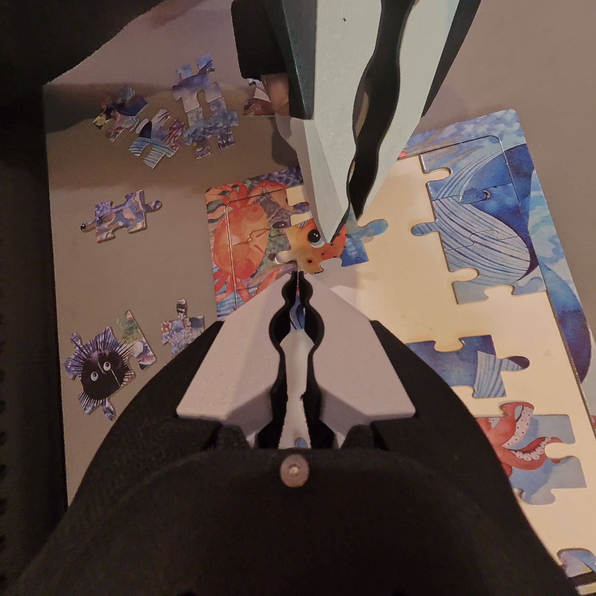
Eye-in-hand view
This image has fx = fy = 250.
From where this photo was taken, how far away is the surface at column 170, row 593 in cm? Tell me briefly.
Close to 3.6 cm.

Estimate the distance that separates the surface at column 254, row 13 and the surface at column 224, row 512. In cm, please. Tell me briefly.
Estimated: 14.9 cm.

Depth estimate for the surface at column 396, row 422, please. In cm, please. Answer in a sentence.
It's roughly 6.2 cm from the lens.

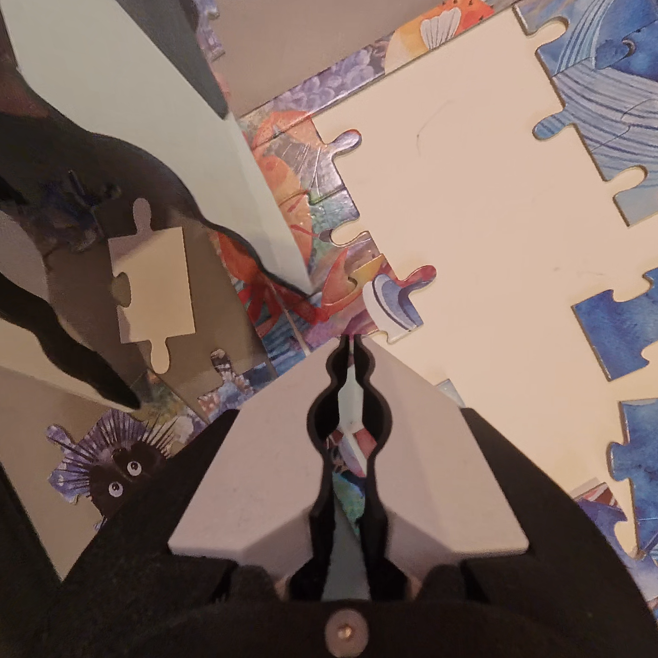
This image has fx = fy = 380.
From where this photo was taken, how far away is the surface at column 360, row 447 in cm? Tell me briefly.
Close to 15.4 cm.

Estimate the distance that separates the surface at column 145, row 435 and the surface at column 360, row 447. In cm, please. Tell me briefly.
Estimated: 9.6 cm.

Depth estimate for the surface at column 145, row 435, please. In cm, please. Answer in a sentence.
It's roughly 16.7 cm from the lens.

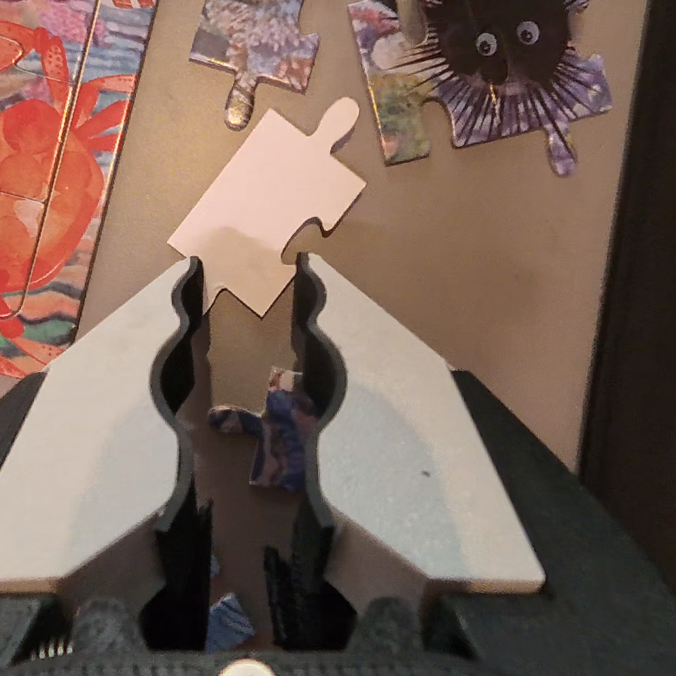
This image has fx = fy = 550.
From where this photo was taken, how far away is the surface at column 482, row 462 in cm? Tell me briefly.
Close to 8.2 cm.

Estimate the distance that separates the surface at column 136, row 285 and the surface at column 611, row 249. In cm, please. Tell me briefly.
Estimated: 13.9 cm.

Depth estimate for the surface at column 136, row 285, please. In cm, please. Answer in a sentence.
It's roughly 14.8 cm from the lens.

